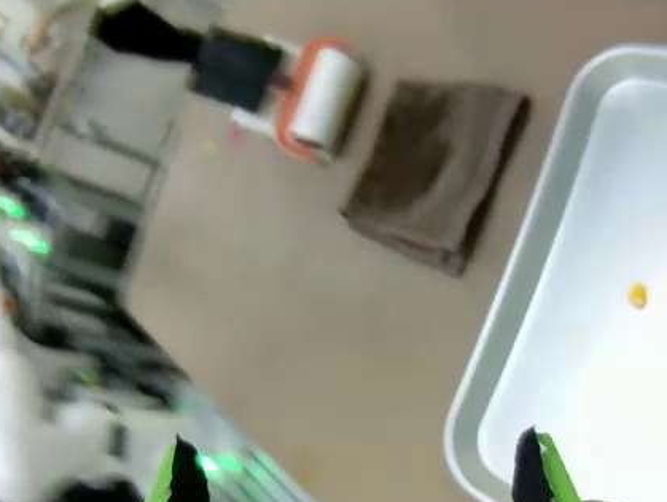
Measured from the camera, the table seen at (304, 300) is 24.9 inches away.
The distance between the camera and pixel (43, 309) comes out to 80.9 inches.
A string stretched from pixel (109, 295) to the table seen at (304, 300) would measure 78.7 inches.
The actual distance between pixel (565, 134) and pixel (559, 112) is close to 1.8 inches.
Comparing pixel (343, 207) with pixel (634, 80), the nearer to the camera is pixel (634, 80).
